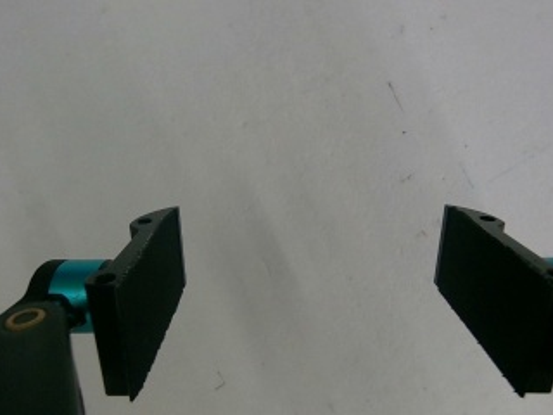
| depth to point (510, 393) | 19 cm |
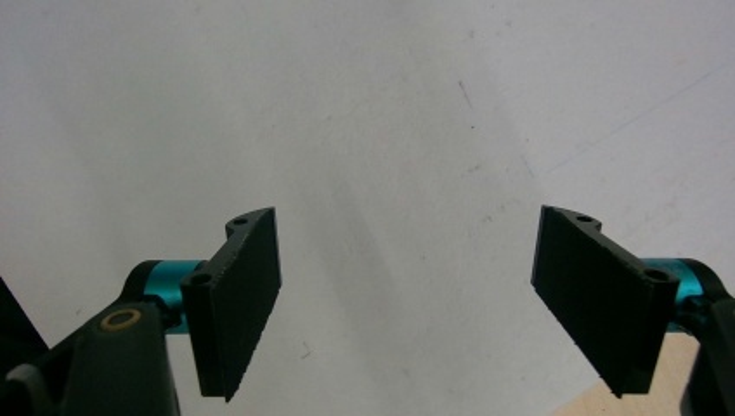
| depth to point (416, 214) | 20 cm |
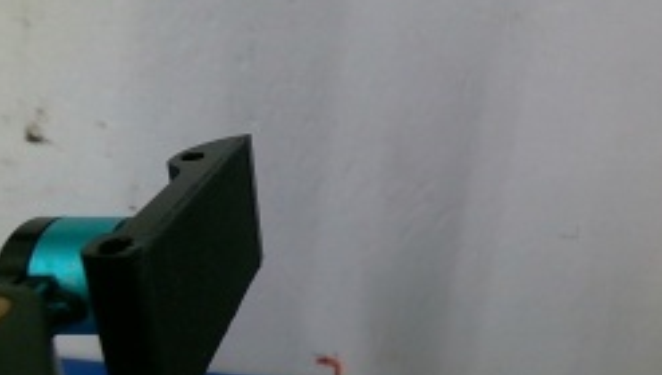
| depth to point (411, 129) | 21 cm |
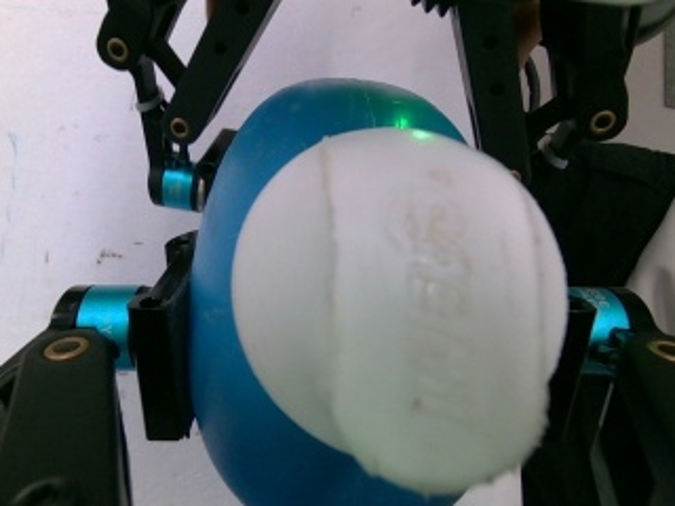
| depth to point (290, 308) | 6 cm |
